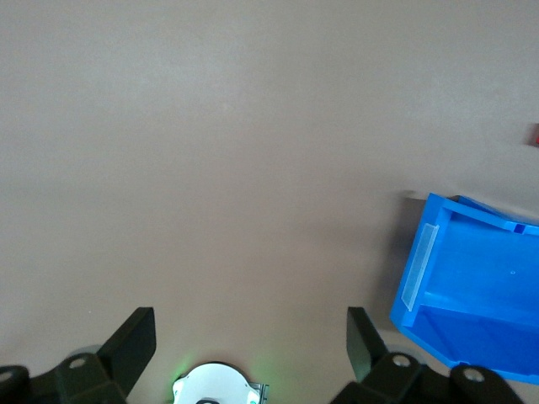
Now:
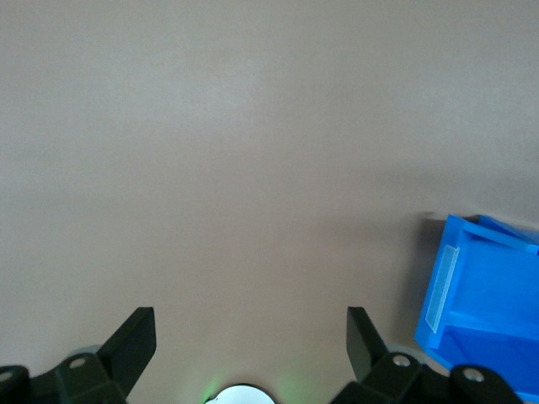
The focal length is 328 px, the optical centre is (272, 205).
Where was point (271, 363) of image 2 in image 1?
[245, 341]
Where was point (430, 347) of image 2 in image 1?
[405, 325]
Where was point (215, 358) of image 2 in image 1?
[187, 336]
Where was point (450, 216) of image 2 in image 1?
[431, 195]
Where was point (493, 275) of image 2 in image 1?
[469, 256]
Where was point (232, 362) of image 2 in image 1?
[205, 339]
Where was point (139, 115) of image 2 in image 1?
[114, 75]
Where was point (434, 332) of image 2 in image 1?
[410, 310]
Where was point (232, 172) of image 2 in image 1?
[212, 141]
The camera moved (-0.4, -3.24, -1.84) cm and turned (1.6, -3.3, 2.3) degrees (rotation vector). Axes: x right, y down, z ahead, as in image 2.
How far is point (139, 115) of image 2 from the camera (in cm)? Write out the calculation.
Same point in image 1: (114, 75)
Lens distortion: small
Without the rotation = (114, 75) rotated by (-1.6, 3.3, -2.3) degrees = (133, 94)
Parallax in y = 94 - 115 = -21 px
Pixels from centre = 94 - 205 = -111 px
Depth = (focal length * move down - pixels from centre * move ahead) / parallax = (328 * (-3.24) - (-111) * (-1.84)) / (-21) = (-1062.72 - 204.24) / (-21) = -1266.96 / (-21) = 60.3 cm
